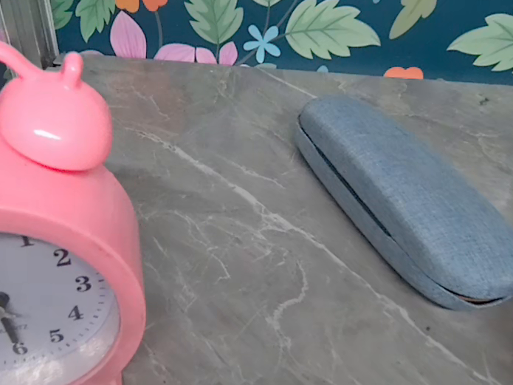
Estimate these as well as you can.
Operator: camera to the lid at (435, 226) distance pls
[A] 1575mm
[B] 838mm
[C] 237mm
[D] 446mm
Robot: C
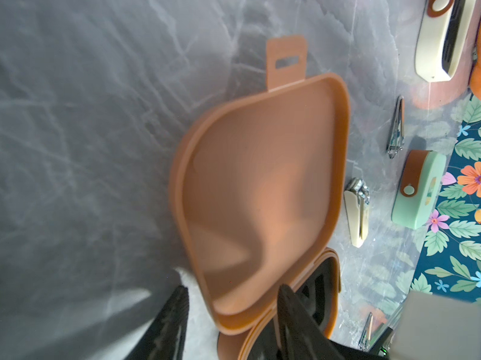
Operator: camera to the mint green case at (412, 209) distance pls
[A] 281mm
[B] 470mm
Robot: A
